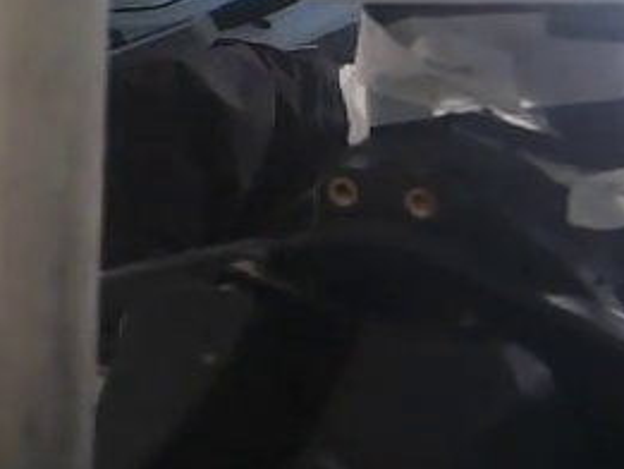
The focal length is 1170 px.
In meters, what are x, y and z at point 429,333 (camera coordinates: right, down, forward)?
(0.015, 0.013, 0.157)

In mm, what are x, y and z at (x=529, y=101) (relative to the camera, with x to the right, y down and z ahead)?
(33, -20, 189)

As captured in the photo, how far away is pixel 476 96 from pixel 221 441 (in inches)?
2.92

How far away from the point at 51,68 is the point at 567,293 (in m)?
0.097

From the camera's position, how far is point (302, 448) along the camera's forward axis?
15.0cm

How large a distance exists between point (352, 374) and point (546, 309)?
26 millimetres

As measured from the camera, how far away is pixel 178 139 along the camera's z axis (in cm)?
81.1

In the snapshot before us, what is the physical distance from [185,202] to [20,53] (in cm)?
72.6

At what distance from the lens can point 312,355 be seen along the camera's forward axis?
0.159m

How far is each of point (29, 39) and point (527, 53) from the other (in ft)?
0.373

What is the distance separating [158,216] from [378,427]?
675 mm

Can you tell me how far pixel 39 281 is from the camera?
0.090m

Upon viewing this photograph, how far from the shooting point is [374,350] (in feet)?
0.511

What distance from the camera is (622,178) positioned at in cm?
18.5

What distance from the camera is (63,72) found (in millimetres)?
87

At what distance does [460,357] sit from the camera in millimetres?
152

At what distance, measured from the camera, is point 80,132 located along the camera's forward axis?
0.292ft

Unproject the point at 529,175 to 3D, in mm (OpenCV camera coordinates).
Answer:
(31, -9, 179)
